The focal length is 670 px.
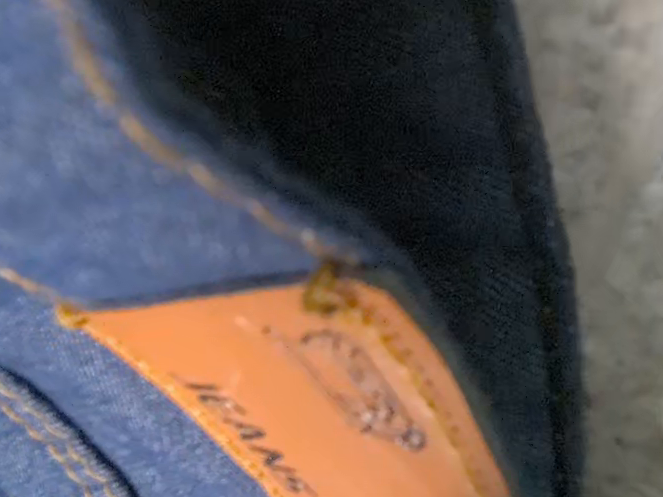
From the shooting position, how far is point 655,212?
0.196 feet

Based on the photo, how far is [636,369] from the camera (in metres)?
0.066

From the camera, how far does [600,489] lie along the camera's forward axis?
0.244 feet

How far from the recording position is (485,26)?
0.061m

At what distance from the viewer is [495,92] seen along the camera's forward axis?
62 millimetres

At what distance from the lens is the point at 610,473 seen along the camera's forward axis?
7.3 centimetres

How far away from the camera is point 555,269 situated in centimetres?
6.5

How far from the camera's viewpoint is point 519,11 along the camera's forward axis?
0.063 m
